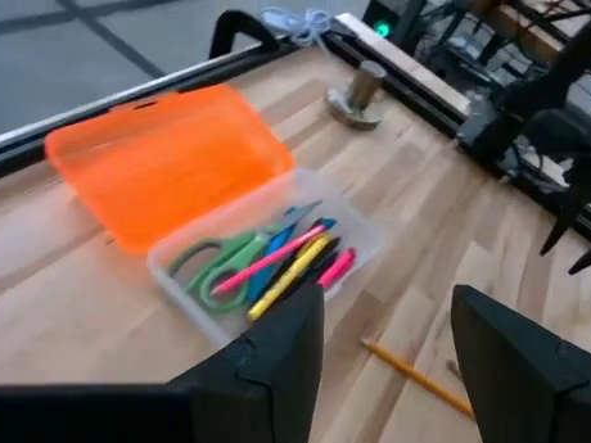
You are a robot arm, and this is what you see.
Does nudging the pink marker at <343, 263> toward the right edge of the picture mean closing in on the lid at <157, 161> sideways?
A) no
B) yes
A

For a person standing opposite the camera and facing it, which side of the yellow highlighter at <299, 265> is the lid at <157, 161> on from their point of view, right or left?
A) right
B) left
A

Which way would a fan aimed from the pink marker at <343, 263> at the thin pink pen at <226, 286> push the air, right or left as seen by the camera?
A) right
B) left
B

